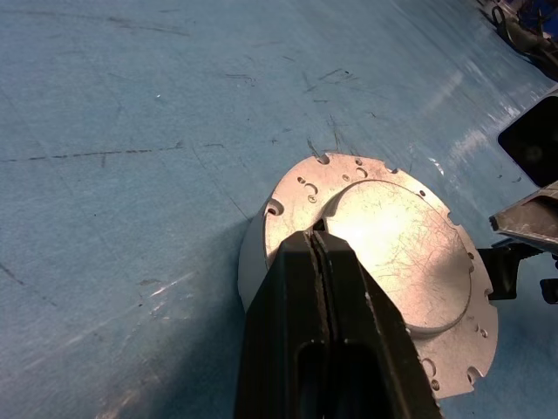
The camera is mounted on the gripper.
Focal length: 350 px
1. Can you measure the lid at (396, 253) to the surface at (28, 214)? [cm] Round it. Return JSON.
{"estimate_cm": 12}
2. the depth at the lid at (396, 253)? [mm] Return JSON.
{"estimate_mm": 113}
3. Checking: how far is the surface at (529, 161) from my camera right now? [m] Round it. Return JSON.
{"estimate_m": 0.18}
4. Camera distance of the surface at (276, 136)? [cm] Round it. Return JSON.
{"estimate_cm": 19}
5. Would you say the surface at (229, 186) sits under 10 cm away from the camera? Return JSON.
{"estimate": false}
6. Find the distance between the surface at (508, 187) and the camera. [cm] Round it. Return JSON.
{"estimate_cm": 32}
